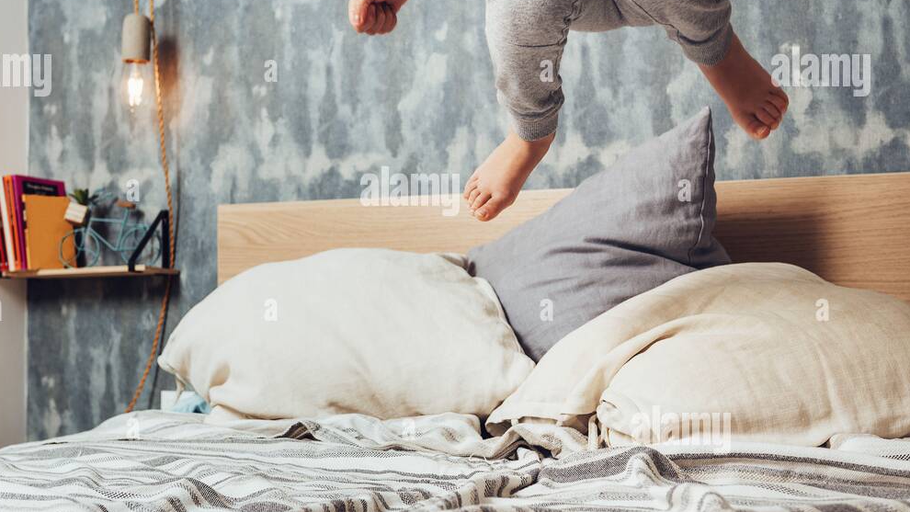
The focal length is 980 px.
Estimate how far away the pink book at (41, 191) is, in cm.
249.6
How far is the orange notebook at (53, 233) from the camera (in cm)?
251.4
